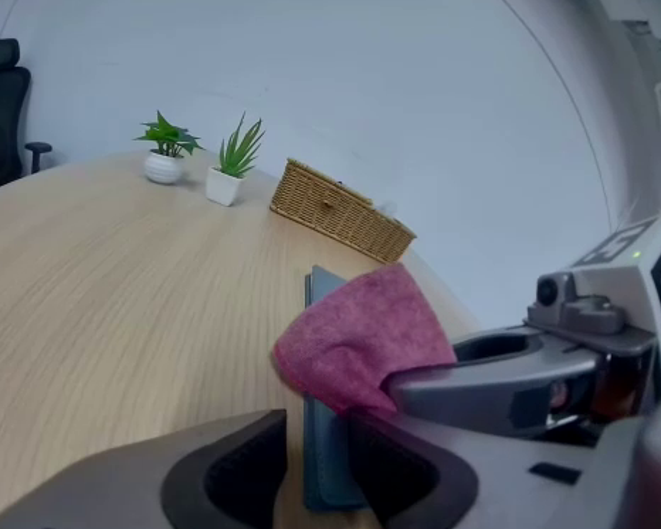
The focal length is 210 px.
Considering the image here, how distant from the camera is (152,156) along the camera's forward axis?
9.51 inches

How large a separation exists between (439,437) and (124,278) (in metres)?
0.205

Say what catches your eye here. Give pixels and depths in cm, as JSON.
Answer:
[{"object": "cloth", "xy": [363, 333], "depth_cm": 10.3}]

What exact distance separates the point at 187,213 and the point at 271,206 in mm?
181

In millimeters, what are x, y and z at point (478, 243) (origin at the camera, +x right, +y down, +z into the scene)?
(875, -148, 1156)

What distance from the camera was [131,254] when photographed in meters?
0.137

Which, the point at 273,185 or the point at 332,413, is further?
the point at 273,185

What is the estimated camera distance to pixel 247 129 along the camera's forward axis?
2.513 feet

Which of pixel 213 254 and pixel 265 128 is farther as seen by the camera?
pixel 265 128

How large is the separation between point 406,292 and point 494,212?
4.414 feet

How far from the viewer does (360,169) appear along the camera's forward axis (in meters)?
0.908

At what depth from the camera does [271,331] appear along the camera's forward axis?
152 millimetres

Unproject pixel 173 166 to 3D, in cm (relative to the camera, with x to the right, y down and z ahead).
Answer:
(-22.9, -15.6, 26.7)

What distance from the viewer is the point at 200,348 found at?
10.9 cm

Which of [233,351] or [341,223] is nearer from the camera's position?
[233,351]

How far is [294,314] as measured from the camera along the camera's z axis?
0.598 ft

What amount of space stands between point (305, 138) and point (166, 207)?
745mm

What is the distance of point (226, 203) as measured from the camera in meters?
0.313
